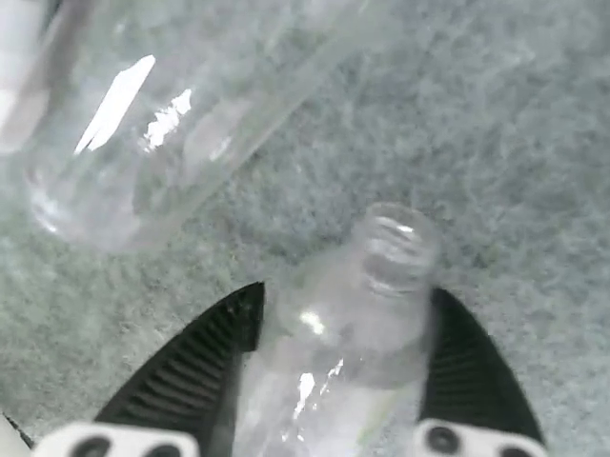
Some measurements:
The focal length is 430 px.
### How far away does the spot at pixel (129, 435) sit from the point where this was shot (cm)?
7.6 cm

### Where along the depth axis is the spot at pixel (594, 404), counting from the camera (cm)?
13.7 cm

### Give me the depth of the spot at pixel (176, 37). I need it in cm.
10.4 cm

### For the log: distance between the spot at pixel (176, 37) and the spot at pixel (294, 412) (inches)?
4.2 in

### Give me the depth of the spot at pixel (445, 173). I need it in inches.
4.3 in

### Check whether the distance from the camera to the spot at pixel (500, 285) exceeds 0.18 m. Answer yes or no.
no

